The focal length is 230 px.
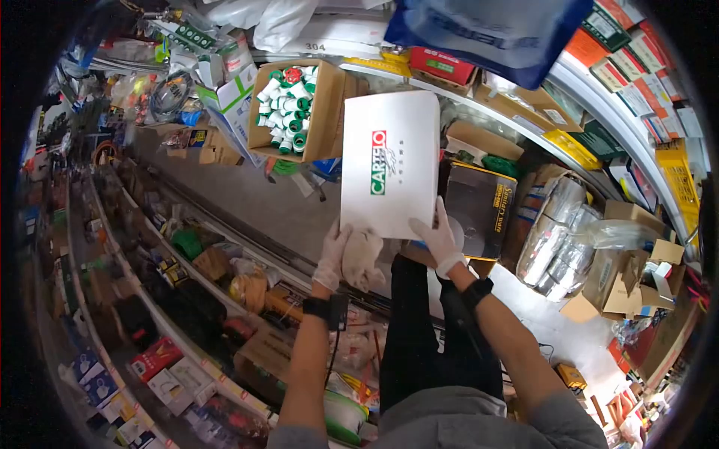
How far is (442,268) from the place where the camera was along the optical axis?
41.7cm

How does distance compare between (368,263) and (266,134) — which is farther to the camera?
(266,134)

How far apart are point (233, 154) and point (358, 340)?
116.0 cm

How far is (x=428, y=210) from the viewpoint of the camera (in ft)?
1.445

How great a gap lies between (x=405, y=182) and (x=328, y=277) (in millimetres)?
246

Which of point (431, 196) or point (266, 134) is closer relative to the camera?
point (431, 196)

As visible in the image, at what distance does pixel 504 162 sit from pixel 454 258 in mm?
471

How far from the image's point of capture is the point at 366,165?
1.595 feet

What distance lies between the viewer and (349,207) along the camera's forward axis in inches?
20.07

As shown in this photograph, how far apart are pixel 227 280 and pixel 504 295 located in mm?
1532

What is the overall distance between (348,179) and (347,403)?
771 mm

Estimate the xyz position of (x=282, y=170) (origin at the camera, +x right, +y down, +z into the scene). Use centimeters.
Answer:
(-43.2, -32.0, 111.3)

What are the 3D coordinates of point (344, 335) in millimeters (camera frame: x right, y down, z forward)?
(-100, 500, 1023)

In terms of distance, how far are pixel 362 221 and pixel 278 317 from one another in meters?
0.840

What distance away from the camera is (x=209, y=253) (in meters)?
1.070

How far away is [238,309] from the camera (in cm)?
90.5

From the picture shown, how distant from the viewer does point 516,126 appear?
497 mm

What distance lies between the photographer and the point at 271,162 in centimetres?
107.9

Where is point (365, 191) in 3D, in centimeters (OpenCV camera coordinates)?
(-0.1, -8.7, 49.5)

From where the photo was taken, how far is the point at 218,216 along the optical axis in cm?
131.0
